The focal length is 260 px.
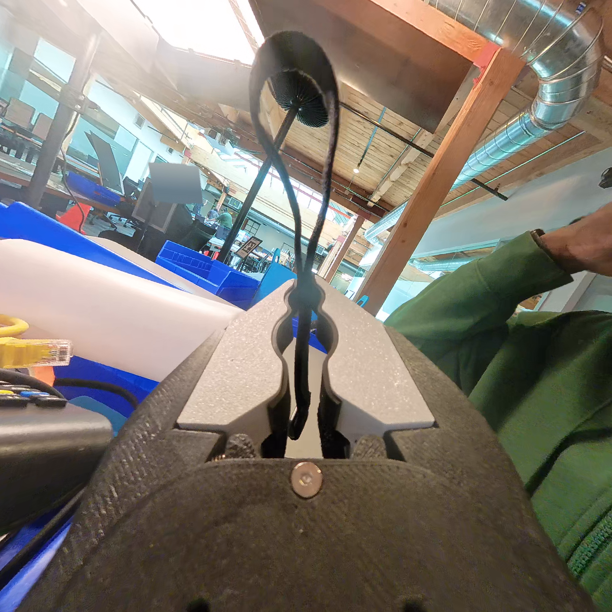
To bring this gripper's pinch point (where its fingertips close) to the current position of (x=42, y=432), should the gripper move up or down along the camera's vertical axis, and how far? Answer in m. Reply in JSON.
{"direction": "down", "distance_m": 0.047}

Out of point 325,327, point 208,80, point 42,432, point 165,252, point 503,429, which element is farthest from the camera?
point 165,252

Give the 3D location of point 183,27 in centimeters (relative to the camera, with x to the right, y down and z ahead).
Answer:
(-23.0, -52.4, 48.3)

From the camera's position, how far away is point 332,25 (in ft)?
6.122

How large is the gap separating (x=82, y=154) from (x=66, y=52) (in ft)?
4.912

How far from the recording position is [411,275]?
493.1 cm

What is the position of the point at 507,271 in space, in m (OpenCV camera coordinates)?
(0.251, -0.043, 0.320)

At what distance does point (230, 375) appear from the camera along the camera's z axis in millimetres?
77

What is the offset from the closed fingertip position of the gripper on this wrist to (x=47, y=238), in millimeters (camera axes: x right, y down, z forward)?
(-241, -47, 87)

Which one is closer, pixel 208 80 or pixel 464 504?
pixel 464 504

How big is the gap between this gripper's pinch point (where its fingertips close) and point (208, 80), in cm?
64.6

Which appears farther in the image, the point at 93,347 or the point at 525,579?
the point at 93,347

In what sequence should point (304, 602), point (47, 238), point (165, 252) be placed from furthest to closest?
point (165, 252) > point (47, 238) > point (304, 602)

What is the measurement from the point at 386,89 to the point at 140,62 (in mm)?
1989

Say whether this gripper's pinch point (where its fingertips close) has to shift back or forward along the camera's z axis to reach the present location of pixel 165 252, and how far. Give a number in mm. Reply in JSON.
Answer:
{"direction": "forward", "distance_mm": 581}

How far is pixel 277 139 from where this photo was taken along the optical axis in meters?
1.493

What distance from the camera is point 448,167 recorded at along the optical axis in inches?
66.39

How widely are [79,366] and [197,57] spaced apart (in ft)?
2.148

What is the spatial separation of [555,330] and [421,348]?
0.501 feet

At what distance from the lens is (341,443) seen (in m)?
0.209

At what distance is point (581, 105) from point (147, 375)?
2471 millimetres

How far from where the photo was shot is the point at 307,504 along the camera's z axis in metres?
0.047

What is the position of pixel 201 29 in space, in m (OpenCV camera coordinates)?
(-0.189, -0.501, 0.465)

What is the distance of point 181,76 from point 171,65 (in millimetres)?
26

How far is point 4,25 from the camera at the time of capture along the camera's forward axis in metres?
4.169

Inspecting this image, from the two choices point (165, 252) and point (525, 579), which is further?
point (165, 252)

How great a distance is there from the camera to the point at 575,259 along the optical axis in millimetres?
288
